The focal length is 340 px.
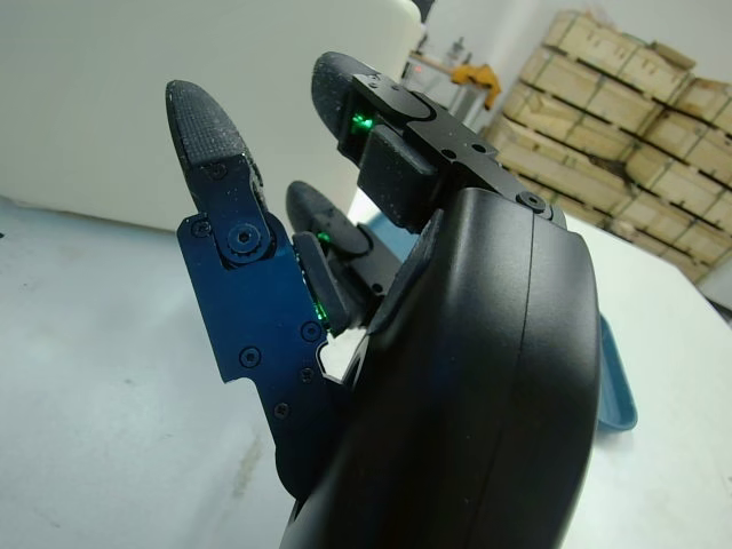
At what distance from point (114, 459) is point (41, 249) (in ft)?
0.398

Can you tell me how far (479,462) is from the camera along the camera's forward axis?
0.046 m

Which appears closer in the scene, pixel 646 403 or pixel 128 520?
pixel 128 520

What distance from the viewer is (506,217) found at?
0.069 meters

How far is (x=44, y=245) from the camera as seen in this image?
0.178 m

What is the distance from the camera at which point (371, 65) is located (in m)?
0.179

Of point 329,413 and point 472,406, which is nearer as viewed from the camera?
point 472,406

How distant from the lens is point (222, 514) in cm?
12.1

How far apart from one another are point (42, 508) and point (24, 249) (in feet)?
0.423

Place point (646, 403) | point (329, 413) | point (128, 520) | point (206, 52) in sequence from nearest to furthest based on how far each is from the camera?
1. point (329, 413)
2. point (128, 520)
3. point (206, 52)
4. point (646, 403)

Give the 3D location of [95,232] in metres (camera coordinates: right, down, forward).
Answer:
(-0.148, -0.021, 0.196)

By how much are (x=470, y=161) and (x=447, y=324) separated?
53 millimetres

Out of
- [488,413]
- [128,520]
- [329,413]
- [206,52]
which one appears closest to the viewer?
[488,413]

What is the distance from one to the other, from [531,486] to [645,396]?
320 mm

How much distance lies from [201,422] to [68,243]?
0.128 metres

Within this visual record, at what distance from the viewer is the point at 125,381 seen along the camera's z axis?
14.3 centimetres

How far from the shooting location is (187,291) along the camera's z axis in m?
0.188

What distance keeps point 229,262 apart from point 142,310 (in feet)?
0.422

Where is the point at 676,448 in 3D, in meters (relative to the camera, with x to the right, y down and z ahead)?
(0.230, 0.129, 0.237)

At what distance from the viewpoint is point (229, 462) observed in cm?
13.4

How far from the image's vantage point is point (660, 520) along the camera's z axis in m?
0.186

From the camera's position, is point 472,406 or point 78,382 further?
point 78,382

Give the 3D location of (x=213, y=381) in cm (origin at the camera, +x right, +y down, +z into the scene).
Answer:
(-6.4, 5.2, 15.7)
